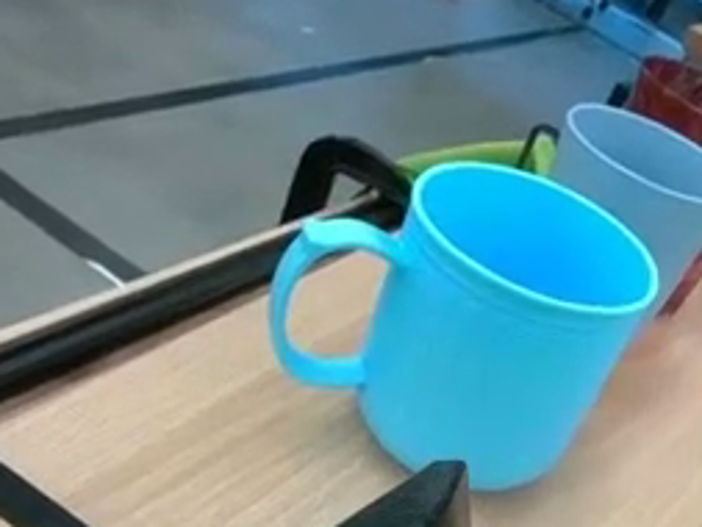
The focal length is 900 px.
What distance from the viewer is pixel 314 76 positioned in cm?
350.1

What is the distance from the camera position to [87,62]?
3039 millimetres

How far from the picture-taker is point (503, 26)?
4.93m

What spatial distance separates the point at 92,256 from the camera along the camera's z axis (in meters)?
2.22

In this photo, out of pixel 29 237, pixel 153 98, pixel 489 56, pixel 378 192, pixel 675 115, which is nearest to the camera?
pixel 675 115

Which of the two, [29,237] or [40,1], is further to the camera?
[40,1]

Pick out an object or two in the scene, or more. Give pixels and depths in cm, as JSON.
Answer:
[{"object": "mug", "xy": [489, 317], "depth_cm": 26.7}]

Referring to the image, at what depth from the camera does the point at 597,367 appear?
281 mm

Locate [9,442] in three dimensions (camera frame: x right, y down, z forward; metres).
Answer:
(-0.096, 0.053, 0.288)

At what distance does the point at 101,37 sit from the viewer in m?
3.22

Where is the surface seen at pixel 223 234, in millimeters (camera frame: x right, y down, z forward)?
(-306, -68, 2448)

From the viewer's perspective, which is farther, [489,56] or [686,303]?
[489,56]

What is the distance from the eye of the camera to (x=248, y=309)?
0.37 m

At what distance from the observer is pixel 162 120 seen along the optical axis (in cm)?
287.9

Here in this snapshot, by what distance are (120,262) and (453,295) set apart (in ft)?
6.67

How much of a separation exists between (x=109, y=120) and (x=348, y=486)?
2.60 meters

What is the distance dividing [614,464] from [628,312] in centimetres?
10.5

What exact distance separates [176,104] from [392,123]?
0.79 meters
